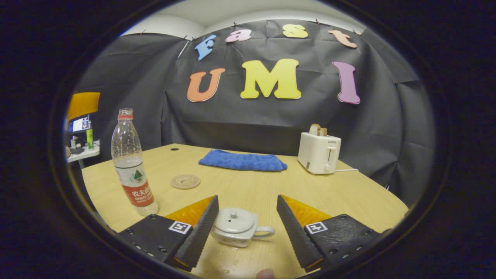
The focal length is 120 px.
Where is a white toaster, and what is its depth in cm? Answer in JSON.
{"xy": [319, 146], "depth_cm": 39.5}
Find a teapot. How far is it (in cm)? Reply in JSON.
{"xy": [235, 228], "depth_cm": 10.7}
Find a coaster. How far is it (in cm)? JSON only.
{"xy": [185, 181], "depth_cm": 30.9}
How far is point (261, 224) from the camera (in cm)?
17.7
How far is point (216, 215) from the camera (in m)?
0.124
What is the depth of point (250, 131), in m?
0.691
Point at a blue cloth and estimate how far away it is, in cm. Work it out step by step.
Pixel: (248, 162)
Opposite edges: (204, 157), (287, 165)
Size in pixels = sqrt((287 - 204)^2 + (165 - 157)^2) = 83 px
True size ≈ 35.2 cm
Depth = focal length * true size / size in pixels = 120 * 35.2 / 83 = 50.9 cm
